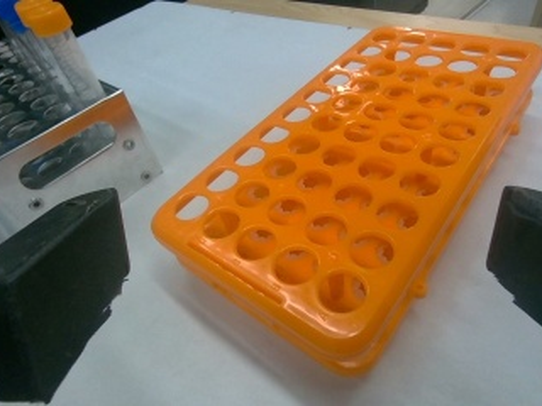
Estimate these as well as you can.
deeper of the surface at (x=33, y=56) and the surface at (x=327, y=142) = the surface at (x=33, y=56)
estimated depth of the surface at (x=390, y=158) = 18.6 centimeters
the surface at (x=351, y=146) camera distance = 19.7 centimeters
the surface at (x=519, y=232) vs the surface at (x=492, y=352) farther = the surface at (x=492, y=352)
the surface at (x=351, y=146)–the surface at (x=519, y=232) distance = 13.4 centimeters
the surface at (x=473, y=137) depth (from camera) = 18.4 centimeters
